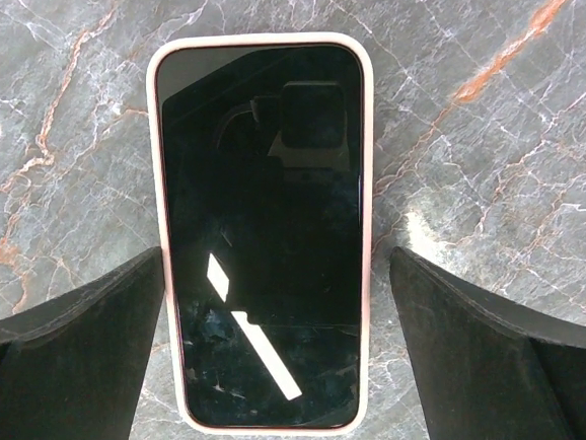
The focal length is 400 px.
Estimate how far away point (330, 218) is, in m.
0.143
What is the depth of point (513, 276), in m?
0.152
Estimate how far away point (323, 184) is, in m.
0.140
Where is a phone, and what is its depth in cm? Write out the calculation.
Pixel: (261, 118)
Edges: (160, 234), (370, 234)
Apparent size = 370 - 160 = 210 px
Physical size ≈ 7.7 cm
Depth = focal length × physical size / apparent size = 400 × 7.7 / 210 = 14.7 cm
